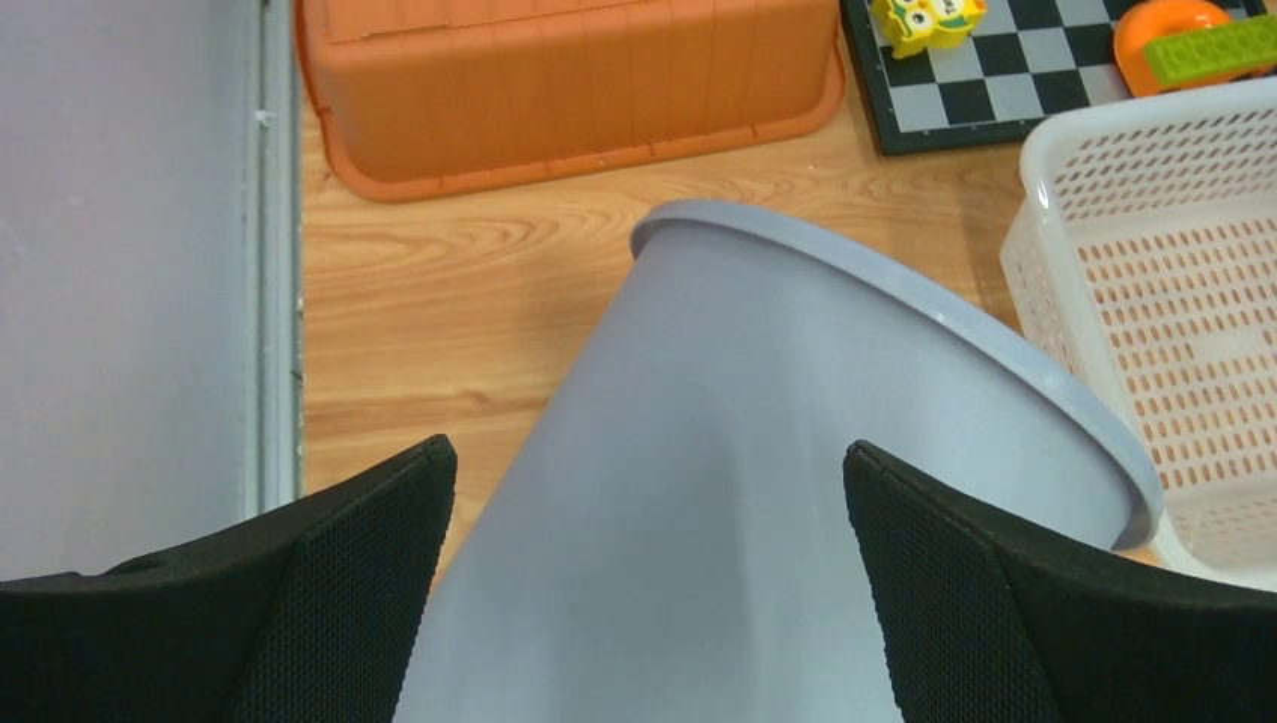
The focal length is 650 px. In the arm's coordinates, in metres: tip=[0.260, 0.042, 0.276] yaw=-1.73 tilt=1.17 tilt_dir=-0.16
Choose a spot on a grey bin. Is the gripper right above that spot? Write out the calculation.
Grey bin: at (649, 598)
Going straight down, the gripper lands at: (647, 463)
Error right in the picture ≈ 0.001 m
Error up in the picture ≈ -0.033 m
Picture right, in the arm's axes = (cos(yaw), sin(yaw)) = (cos(-1.73), sin(-1.73)) = (-0.159, -0.987)
Picture up, in the arm's axes = (-sin(yaw), cos(yaw)) = (0.987, -0.159)
Move = error right × picture right + error up × picture up = 0.001 × (-0.159, -0.987) + (-0.033) × (0.987, -0.159) = (-0.033, 0.004) m
Goal = tip + move = (0.260, 0.042) + (-0.033, 0.004) = (0.227, 0.046) m
Length of the move = √((-0.033)² + 0.004²) = 0.033 m
Lined up (within 0.02 m)? 0.033 ≥ 0.02, so no
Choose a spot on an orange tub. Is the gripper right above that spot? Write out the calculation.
Orange tub: at (476, 94)
Going straight down, the gripper lands at: (647, 463)
Error right in the picture ≈ -0.110 m
Error up in the picture ≈ 0.249 m
Picture right, in the arm's axes = (cos(yaw), sin(yaw)) = (cos(-1.73), sin(-1.73)) = (-0.159, -0.987)
Picture up, in the arm's axes = (-sin(yaw), cos(yaw)) = (0.987, -0.159)
Move = error right × picture right + error up × picture up = -0.110 × (-0.159, -0.987) + 0.249 × (0.987, -0.159) = (0.263, 0.069) m
Goal = tip + move = (0.260, 0.042) + (0.263, 0.069) = (0.523, 0.111) m
Length of the move = √(0.263² + 0.069²) = 0.272 m
Lined up (within 0.02 m)? 0.272 ≥ 0.02, so no
